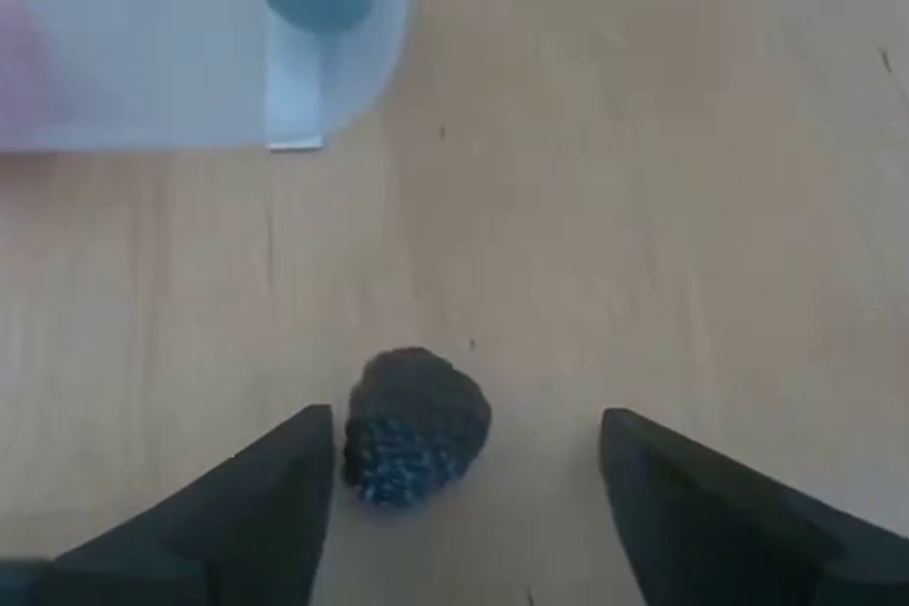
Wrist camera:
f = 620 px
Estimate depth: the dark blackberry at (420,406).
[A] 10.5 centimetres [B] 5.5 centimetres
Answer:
A
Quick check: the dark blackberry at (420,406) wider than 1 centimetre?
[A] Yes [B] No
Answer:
A
